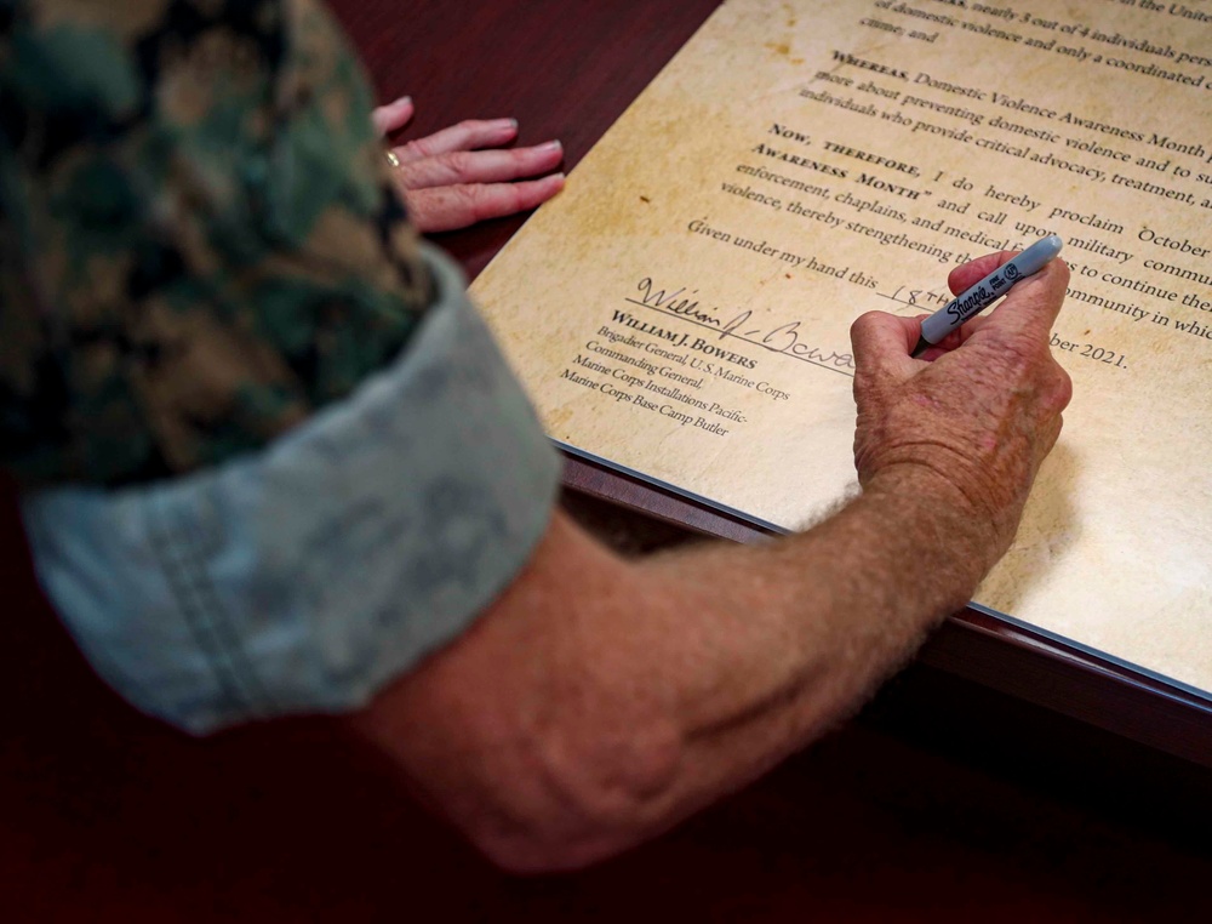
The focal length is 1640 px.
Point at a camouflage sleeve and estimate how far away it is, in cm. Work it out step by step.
Pixel: (312, 541)
Opposite edges: (83, 650), (541, 428)
Size in pixels = sqrt((541 - 83)^2 + (650 - 428)^2) = 509 px
Actual size: about 15.9 cm
Depth = focal length * actual size / size in pixels = 1640 * 15.9 / 509 = 51.2 cm
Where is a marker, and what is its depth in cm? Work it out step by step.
Pixel: (987, 291)
Opposite edges: (912, 354), (1059, 238)
Size in pixels = sqrt((1059 - 912)^2 + (354 - 238)^2) = 187 px
Actual size: about 8.8 cm
Depth = focal length * actual size / size in pixels = 1640 * 8.8 / 187 = 77.2 cm
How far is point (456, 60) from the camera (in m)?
0.98
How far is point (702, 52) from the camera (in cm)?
94.0
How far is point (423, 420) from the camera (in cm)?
51.0
